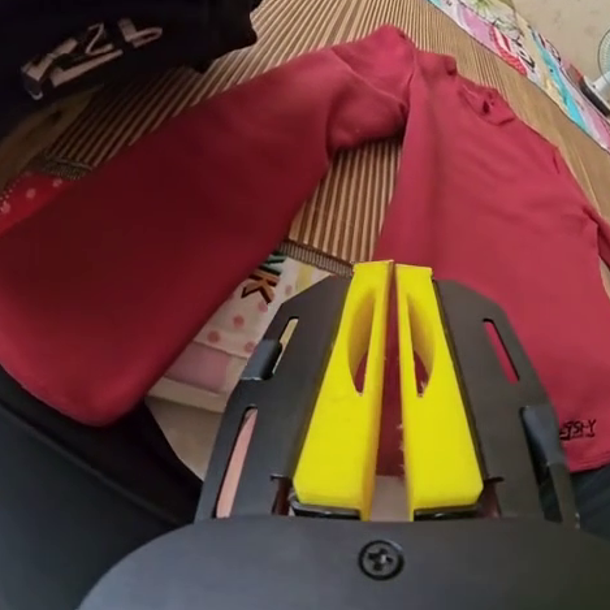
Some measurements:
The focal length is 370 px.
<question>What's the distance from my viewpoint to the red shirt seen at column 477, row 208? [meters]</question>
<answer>approx. 0.471 m</answer>
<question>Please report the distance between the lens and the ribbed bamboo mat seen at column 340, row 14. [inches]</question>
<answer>approx. 21.8 in</answer>
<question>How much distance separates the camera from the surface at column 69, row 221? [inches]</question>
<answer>approx. 9.8 in</answer>
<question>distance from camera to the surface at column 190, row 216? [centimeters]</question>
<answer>approx. 28.2 cm</answer>
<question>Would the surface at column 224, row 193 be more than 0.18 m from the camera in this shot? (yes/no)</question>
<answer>yes</answer>
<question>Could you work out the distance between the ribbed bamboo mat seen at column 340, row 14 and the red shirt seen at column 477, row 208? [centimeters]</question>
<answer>approx. 45.8 cm</answer>
